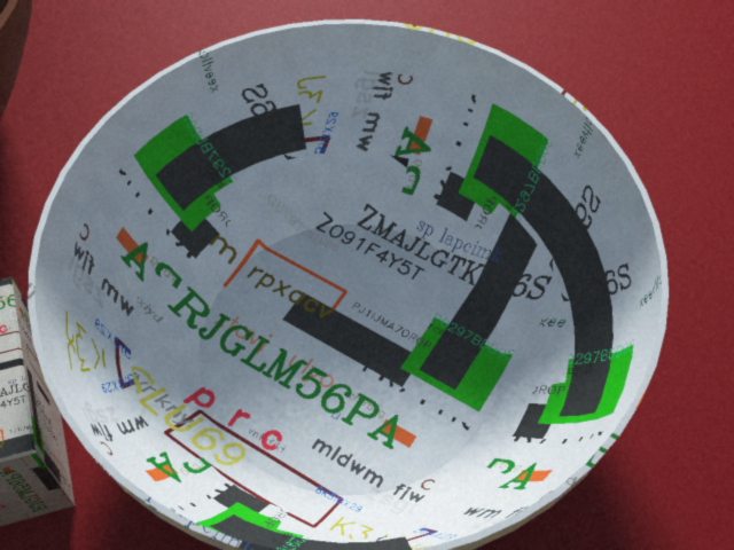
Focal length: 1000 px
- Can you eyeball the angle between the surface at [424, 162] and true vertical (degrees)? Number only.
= 39
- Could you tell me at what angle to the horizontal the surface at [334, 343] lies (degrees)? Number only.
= 0
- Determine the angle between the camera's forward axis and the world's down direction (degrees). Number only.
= 31
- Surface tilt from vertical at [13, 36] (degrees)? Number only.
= 15
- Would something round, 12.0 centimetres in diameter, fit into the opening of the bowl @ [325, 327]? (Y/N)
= Y
